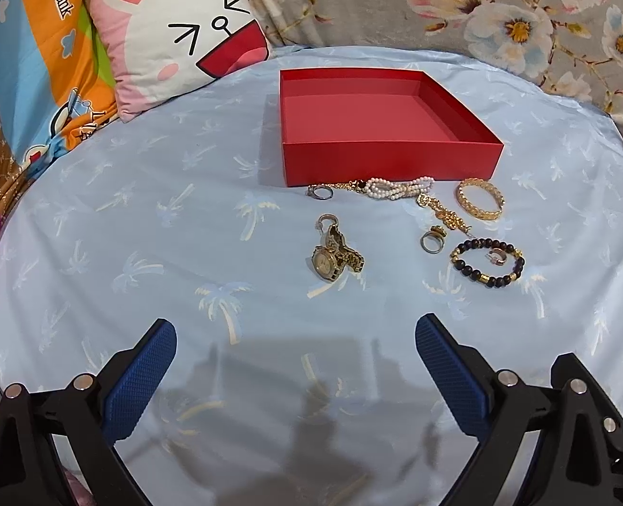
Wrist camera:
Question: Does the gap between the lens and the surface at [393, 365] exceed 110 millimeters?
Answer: Yes.

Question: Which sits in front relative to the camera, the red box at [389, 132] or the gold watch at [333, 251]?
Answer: The gold watch.

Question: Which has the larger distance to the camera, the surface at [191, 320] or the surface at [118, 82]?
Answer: The surface at [118, 82].

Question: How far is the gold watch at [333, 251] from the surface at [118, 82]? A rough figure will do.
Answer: 516 millimeters.

